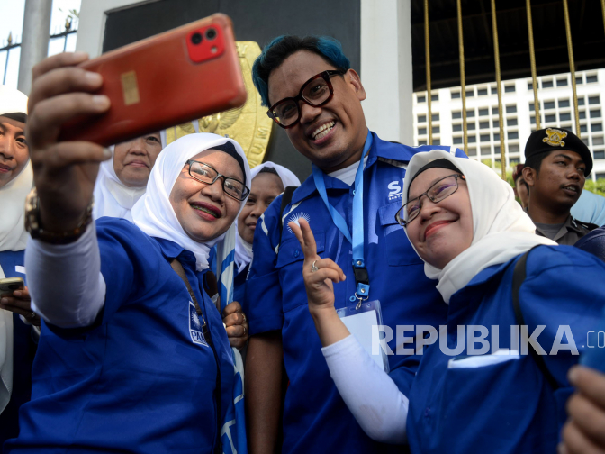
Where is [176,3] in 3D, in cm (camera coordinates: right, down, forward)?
(-109, -195, 485)

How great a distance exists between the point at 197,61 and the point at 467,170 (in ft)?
3.43

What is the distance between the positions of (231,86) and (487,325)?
92cm

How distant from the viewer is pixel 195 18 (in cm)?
476

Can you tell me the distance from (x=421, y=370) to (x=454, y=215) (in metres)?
0.48

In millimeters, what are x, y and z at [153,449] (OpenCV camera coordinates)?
(-413, 617, 1563)

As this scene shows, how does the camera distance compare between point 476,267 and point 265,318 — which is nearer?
point 476,267

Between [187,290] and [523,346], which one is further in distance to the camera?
[187,290]

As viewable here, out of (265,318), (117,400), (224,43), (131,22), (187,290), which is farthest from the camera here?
(131,22)

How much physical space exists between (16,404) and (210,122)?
8.49 feet

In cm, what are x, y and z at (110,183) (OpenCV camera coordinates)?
(-102, -23, 298)

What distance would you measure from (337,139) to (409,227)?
0.60 m

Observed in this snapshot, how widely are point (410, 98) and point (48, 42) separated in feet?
8.43

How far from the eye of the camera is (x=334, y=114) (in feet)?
7.47

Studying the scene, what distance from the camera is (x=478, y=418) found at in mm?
1326

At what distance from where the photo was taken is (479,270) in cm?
149

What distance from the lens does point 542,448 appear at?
1.24m

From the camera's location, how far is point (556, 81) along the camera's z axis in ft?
209

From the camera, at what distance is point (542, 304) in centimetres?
123

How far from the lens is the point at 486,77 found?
5847 millimetres

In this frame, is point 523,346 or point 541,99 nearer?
point 523,346

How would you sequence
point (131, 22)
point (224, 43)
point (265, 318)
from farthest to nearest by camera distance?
point (131, 22) > point (265, 318) > point (224, 43)

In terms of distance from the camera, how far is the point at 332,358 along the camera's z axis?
1.64 metres
